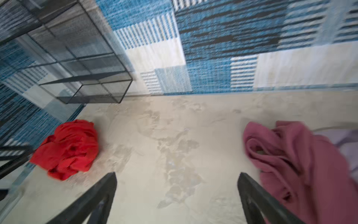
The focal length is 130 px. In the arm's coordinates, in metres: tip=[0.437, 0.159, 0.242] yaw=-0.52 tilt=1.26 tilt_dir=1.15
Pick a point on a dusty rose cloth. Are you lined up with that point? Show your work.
Dusty rose cloth: at (300, 164)
Going straight down, the gripper lands at: (207, 220)
Offset right in the picture ≈ 0.157 m
Offset up in the picture ≈ 0.047 m
Picture right, in the arm's axes = (cos(yaw), sin(yaw)) = (cos(-0.52), sin(-0.52)) = (0.868, -0.497)
Picture up, in the arm's axes = (-sin(yaw), cos(yaw)) = (0.497, 0.868)
Move = offset right * picture right + offset up * picture up = 0.157 * (0.868, -0.497) + 0.047 * (0.497, 0.868) = (0.160, -0.037) m
Goal = tip + move = (0.437, 0.159) + (0.160, -0.037) = (0.597, 0.122) m
Distance to move = sqrt(0.160^2 + (-0.037)^2) = 0.164 m
Lined up (within 0.02 m)? 0.164 >= 0.02, so no
